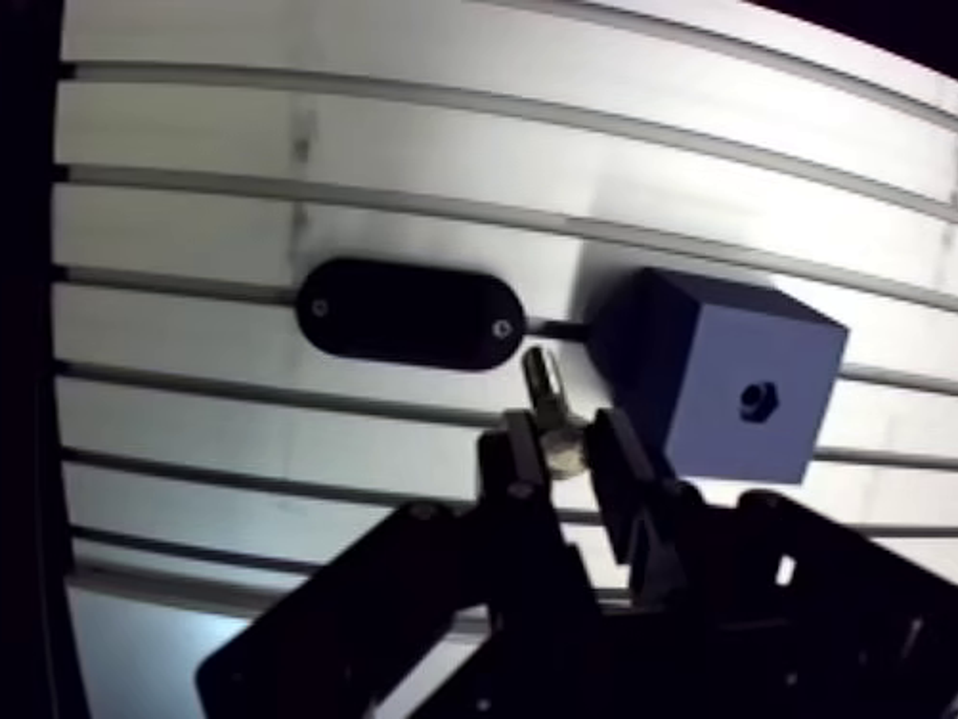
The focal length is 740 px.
For a robot that picked up the blue cube at pixel (725, 373), which way would it carry it to reach the black oval holder at pixel (410, 314), left or right in the frame?
Answer:
left
In terms of width, is the black oval holder at pixel (410, 314) larger than 1 inch? Yes or no?
Answer:
yes
